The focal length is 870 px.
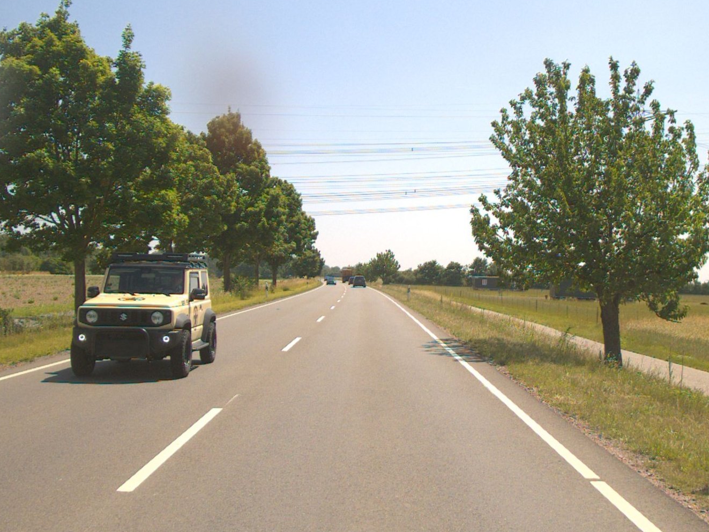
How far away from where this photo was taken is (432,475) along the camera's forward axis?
6672 millimetres

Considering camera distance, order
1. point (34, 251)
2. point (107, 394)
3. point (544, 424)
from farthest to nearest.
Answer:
point (34, 251) → point (107, 394) → point (544, 424)

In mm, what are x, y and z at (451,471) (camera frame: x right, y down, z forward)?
(770, 1548, 6816)

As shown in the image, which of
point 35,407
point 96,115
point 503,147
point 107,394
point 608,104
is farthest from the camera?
point 96,115

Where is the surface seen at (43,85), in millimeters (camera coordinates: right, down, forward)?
(-9286, -5135, 26268)

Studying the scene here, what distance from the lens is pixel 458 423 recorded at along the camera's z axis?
912 centimetres

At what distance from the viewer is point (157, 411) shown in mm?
9750

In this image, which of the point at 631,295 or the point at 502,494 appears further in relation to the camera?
the point at 631,295

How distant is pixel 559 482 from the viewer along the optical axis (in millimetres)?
6348

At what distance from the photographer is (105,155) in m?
26.4

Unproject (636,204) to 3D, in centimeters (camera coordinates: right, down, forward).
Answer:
(724, -150, 2200)

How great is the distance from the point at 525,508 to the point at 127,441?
400cm

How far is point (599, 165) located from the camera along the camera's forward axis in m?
20.7

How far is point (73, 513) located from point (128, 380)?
7.14 m

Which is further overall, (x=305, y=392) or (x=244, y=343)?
(x=244, y=343)

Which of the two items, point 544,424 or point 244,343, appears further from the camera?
point 244,343

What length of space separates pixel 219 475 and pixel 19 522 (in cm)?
161

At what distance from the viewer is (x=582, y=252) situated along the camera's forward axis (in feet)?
62.5

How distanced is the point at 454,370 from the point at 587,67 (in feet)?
27.5

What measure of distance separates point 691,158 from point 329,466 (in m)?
13.8

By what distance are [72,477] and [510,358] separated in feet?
36.4

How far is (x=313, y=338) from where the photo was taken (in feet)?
71.5

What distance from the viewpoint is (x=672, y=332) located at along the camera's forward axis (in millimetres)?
35198
